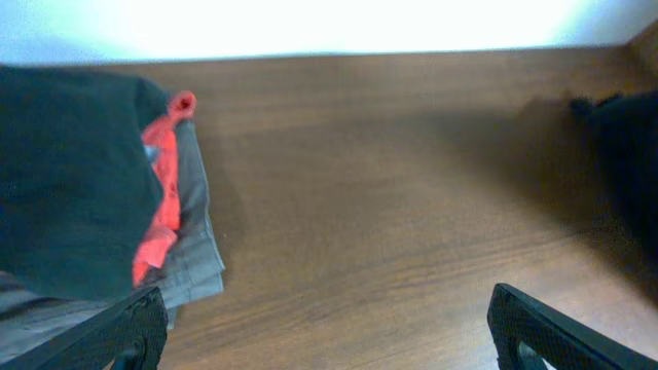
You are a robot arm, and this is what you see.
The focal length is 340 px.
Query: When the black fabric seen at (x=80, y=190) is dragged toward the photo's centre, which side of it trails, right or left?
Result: Left
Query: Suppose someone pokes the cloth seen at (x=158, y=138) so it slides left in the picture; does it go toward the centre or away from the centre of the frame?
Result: Away from the centre
